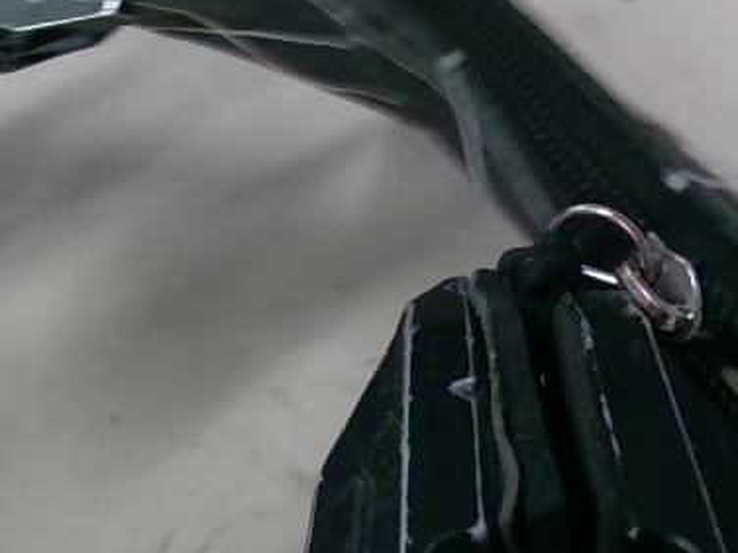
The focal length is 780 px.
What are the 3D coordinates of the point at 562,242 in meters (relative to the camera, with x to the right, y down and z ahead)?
(0.022, -0.004, 0.086)

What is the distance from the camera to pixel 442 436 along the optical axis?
65mm

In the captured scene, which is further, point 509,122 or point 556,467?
point 509,122

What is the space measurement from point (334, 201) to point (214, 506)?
0.10 m

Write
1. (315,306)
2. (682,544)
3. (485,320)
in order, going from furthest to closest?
(315,306) > (485,320) > (682,544)

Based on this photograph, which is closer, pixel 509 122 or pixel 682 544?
pixel 682 544

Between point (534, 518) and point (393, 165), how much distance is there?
21.0 centimetres

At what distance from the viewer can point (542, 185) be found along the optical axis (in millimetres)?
89

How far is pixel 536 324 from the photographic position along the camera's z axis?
0.265 ft

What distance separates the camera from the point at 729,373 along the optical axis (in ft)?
0.25

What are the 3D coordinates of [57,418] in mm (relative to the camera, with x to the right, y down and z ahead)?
(-91, 41, 237)

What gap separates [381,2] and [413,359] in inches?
2.28

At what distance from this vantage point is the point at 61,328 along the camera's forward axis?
254mm

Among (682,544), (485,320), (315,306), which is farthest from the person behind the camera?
(315,306)

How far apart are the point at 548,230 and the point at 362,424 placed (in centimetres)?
3.4

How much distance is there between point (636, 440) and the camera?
0.06m

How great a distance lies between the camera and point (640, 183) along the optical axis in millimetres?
83

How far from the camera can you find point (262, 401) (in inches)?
8.93

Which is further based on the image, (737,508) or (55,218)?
(55,218)

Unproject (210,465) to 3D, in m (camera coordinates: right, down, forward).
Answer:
(-0.043, 0.052, 0.220)

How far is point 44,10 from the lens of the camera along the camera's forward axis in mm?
137

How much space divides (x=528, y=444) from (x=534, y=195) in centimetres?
3.4
